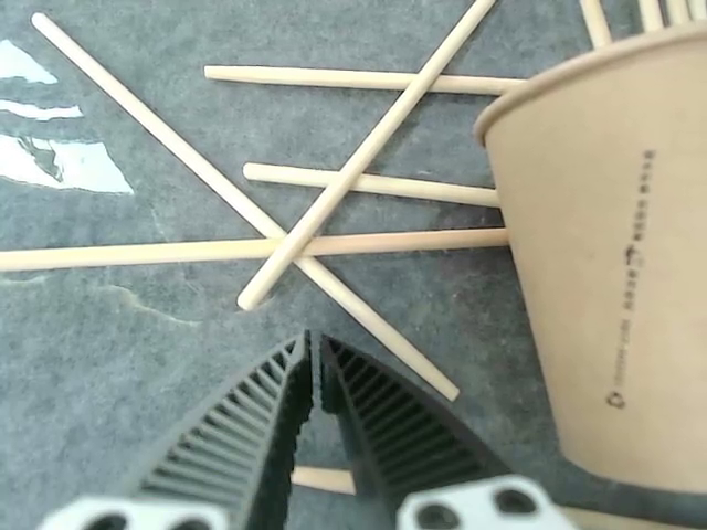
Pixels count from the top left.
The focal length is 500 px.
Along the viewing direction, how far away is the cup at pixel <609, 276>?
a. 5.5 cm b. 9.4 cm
b

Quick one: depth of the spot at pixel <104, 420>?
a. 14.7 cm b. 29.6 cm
a

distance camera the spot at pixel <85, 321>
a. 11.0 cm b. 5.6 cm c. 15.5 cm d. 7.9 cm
c

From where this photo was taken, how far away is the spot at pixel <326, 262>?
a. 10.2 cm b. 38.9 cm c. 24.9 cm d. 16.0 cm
d

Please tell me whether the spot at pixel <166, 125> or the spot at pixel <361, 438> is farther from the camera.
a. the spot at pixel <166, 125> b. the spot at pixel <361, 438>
a

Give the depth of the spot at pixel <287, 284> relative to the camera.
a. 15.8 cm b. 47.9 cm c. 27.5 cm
a

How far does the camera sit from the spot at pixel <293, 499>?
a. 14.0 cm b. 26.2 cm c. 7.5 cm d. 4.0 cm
a

